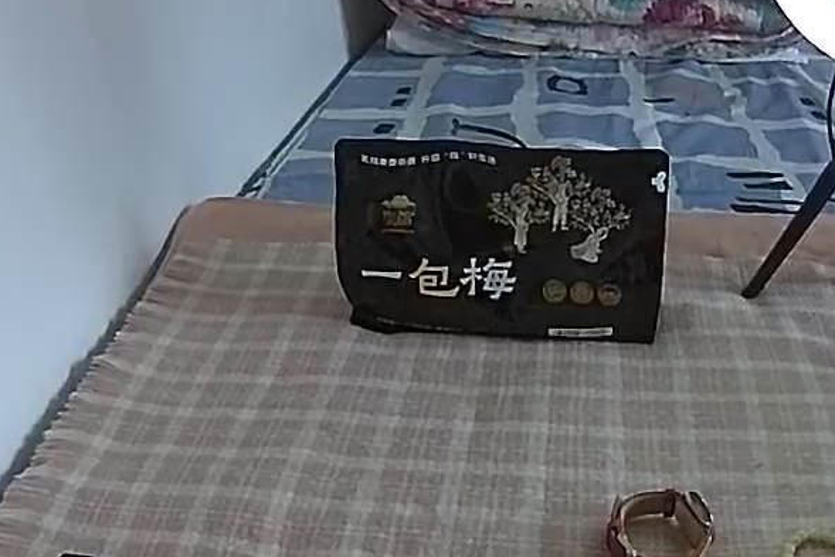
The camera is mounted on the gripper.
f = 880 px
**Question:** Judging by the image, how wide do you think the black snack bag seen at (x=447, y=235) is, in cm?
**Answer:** 13.8 cm

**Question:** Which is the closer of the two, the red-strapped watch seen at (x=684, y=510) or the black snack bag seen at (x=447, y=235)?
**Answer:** the red-strapped watch

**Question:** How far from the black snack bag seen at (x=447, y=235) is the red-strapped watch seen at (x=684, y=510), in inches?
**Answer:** 10.3 in

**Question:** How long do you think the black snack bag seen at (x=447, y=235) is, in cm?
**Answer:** 23.3 cm

